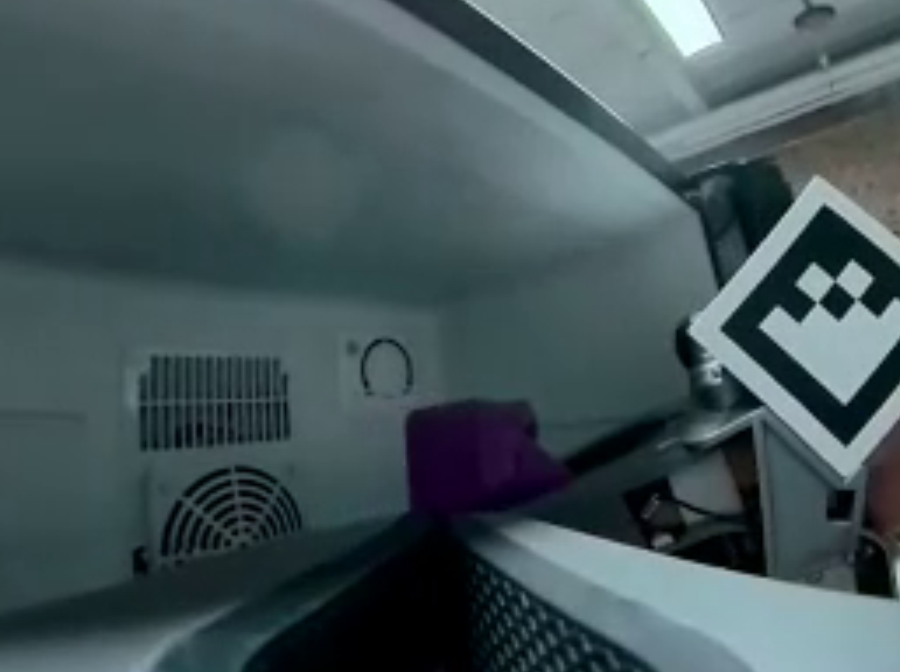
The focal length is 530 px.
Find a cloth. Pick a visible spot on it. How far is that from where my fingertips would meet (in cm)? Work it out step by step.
Where the fingertips would meet: at (474, 503), depth ≈ 11.0 cm
Cloth: at (471, 453), depth ≈ 20.6 cm
Ahead = object depth − fingertip depth = 20.6 − 11.0 = 9.6 cm
Right of the fingertips ≈ 0.5 cm
Down from the fingertips ≈ 2.4 cm
Straight-line distance = √(ahead² + right² + down²) = √(9.6² + 0.5² + 2.4²) = 9.9 cm
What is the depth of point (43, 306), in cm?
21.1
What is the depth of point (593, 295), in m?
0.32
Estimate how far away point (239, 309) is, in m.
0.29
